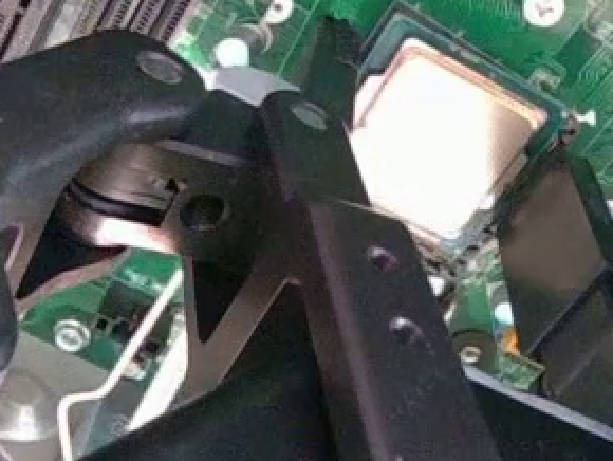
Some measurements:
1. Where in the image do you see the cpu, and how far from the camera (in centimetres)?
(438, 132), 15.0 cm
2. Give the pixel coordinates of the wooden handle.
I can't tell, because I don't see any wooden handle.
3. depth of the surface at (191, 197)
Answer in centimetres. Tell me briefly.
Maybe 10.7 cm.
